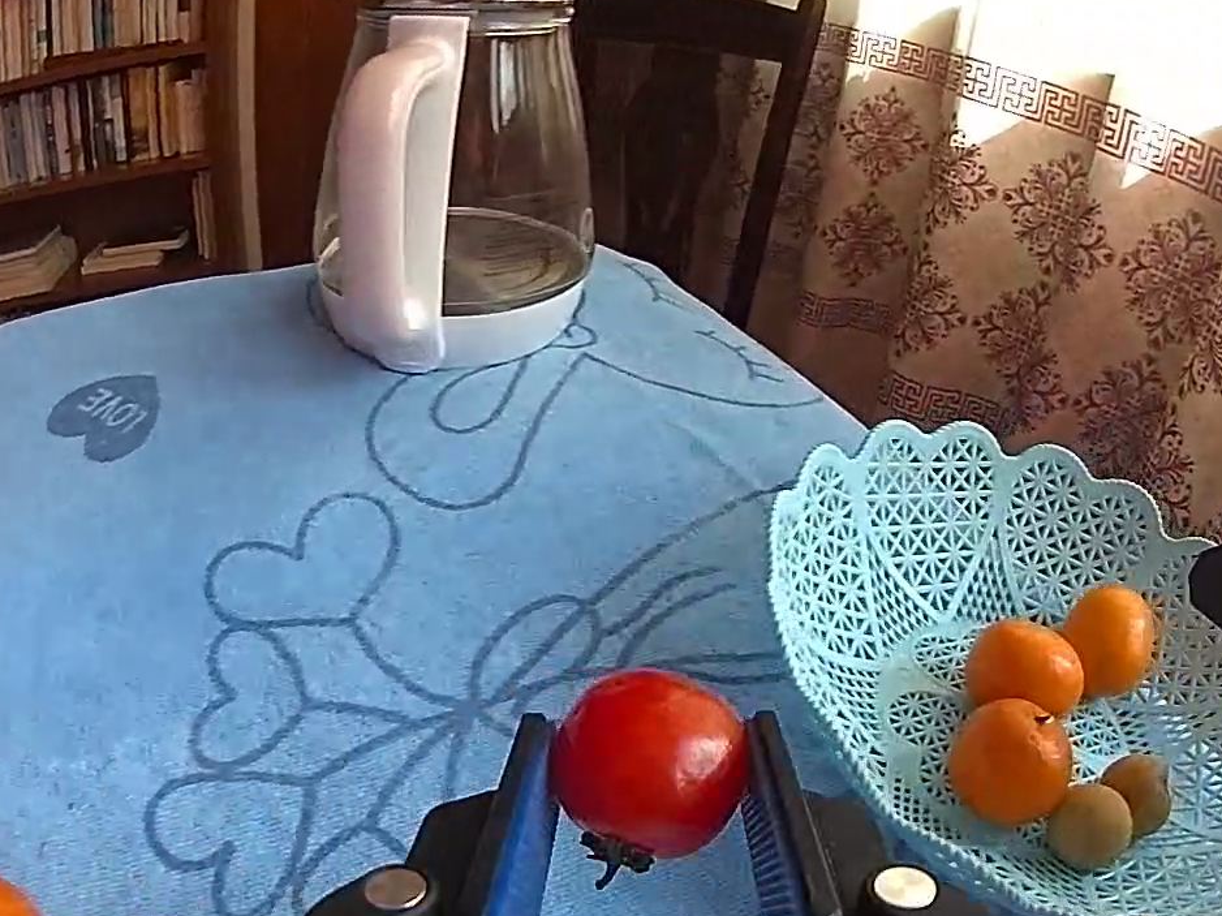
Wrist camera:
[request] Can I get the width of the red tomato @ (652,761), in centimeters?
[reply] It's about 2.8 centimeters across.
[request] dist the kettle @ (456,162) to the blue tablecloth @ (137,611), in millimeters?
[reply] Around 241 millimeters, point to point.
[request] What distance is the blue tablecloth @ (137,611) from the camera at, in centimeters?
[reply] 23.9 centimeters or so.
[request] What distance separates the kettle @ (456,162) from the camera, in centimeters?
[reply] 33.9 centimeters.
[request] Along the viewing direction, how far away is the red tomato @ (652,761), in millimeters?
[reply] About 102 millimeters from the camera.
